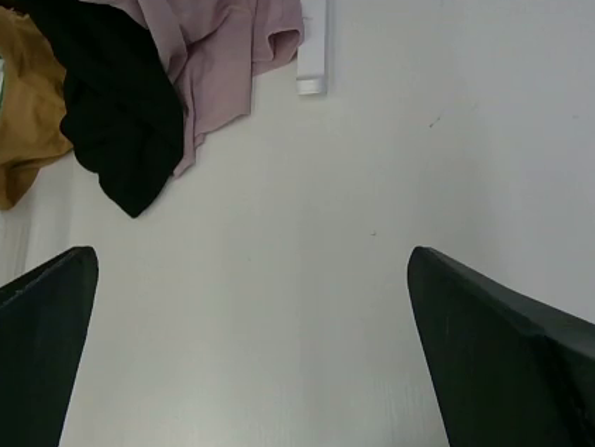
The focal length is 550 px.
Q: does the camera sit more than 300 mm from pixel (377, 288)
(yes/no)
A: yes
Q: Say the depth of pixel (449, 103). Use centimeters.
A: roughly 54.2 cm
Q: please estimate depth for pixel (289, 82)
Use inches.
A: roughly 23.0 in
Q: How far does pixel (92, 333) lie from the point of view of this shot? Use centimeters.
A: roughly 53.2 cm
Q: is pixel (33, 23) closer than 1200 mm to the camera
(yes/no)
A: yes
